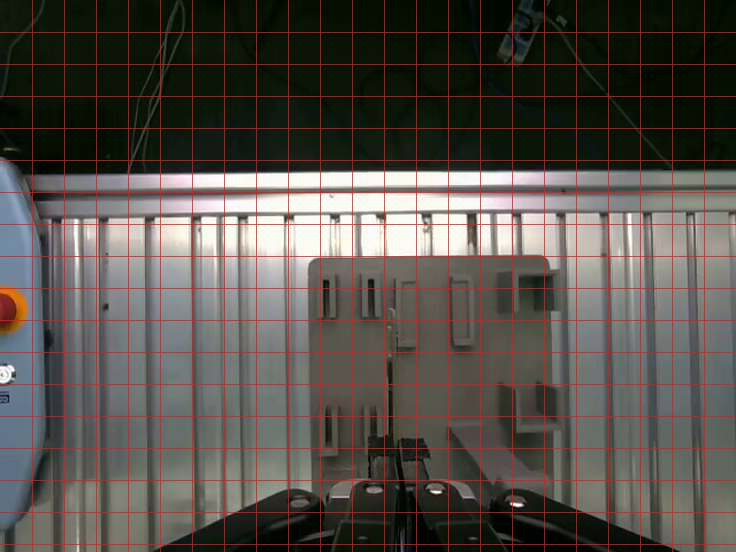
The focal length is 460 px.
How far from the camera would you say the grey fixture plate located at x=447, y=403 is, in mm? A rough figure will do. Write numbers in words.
Three hundred eighty-seven millimetres

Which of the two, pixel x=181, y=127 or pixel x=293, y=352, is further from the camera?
Pixel x=181, y=127

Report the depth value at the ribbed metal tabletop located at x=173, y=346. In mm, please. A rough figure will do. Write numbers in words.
Three hundred eighty-eight millimetres

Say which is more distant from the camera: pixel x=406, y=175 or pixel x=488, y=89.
Pixel x=488, y=89

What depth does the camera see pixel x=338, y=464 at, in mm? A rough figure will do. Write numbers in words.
Three hundred eighty-two millimetres

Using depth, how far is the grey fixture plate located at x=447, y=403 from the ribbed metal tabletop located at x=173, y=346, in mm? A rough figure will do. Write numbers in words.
Two hundred thirty-nine millimetres

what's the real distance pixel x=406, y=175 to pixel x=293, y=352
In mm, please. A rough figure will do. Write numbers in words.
One hundred eighty-two millimetres

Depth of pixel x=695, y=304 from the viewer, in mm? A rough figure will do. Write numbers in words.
Four hundred five millimetres

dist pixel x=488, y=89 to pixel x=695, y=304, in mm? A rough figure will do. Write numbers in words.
Nine hundred ninety-nine millimetres

